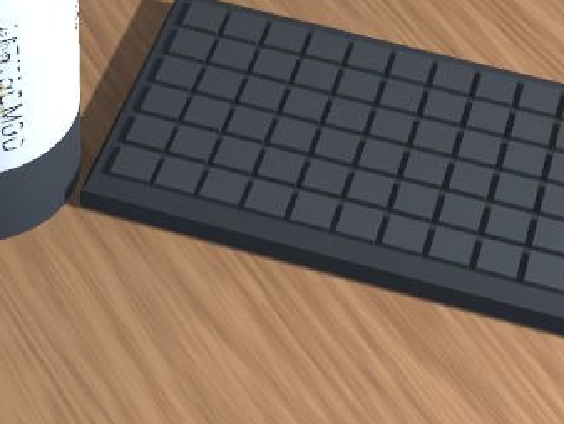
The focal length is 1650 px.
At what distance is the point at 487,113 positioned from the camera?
2.331 feet

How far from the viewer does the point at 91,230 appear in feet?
2.21

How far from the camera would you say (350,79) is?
28.26 inches

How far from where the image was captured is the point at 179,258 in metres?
0.67

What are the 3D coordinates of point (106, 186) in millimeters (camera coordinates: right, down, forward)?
(-71, -10, 670)

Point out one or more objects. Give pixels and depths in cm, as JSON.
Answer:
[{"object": "keyboard", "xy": [487, 191], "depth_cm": 68.0}]

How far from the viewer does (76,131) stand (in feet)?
2.18

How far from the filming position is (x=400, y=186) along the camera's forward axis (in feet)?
2.23

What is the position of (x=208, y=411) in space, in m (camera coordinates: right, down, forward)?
(-0.028, 0.074, 0.618)

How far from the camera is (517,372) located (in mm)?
642

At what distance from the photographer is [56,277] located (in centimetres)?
65.5
